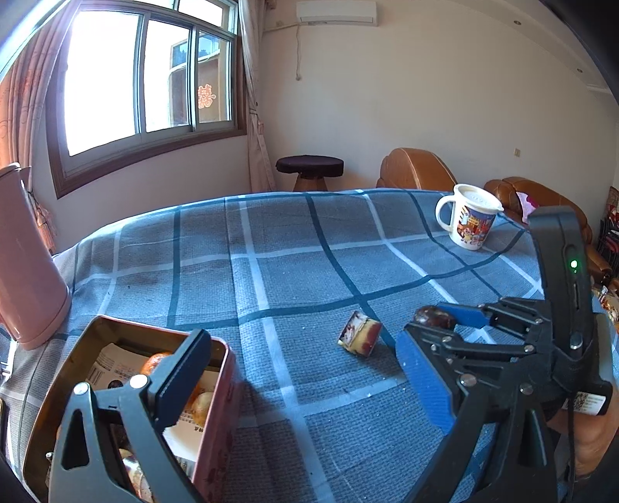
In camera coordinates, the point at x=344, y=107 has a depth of 1.95 m.
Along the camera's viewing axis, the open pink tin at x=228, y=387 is 0.13 m out.
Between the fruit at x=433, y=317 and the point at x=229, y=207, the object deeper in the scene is the point at x=229, y=207.
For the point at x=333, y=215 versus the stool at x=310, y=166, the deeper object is the stool at x=310, y=166.
